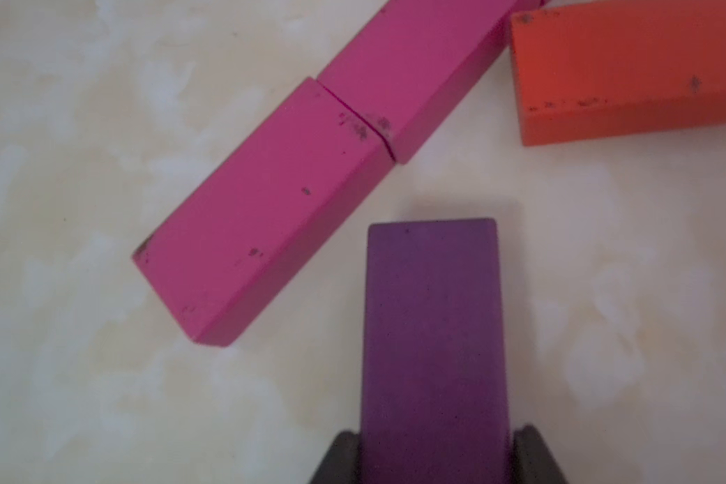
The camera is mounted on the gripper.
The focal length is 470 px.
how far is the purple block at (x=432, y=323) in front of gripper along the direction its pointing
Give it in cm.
In the gripper's forward direction, the gap from the tips to the purple block at (x=432, y=323) measures 1.1 cm.
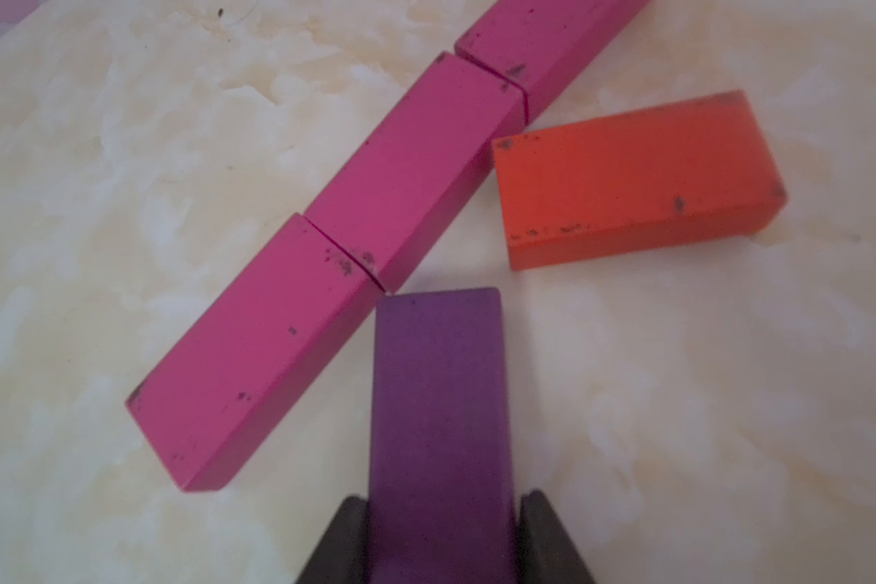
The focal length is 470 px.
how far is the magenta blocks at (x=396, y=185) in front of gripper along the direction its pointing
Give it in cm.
In the gripper's forward direction, the gap from the tips to the magenta blocks at (x=396, y=185) measures 5.3 cm.
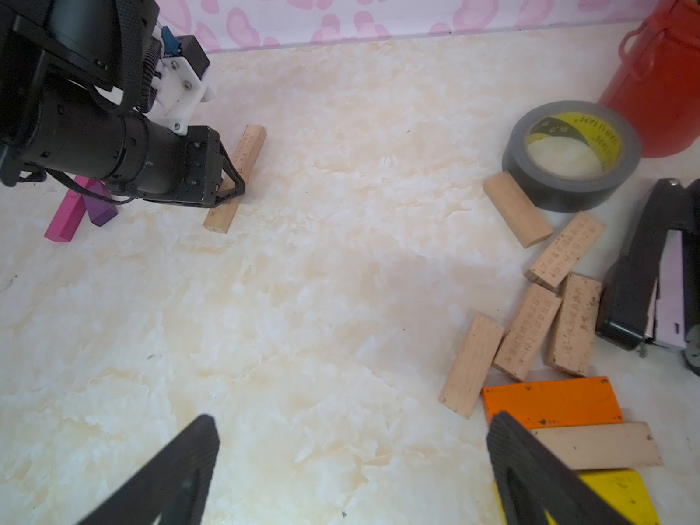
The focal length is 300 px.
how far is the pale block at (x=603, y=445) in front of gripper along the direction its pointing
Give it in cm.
In the gripper's forward direction, the gap from the tips to the pale block at (x=603, y=445) measures 6.8 cm.
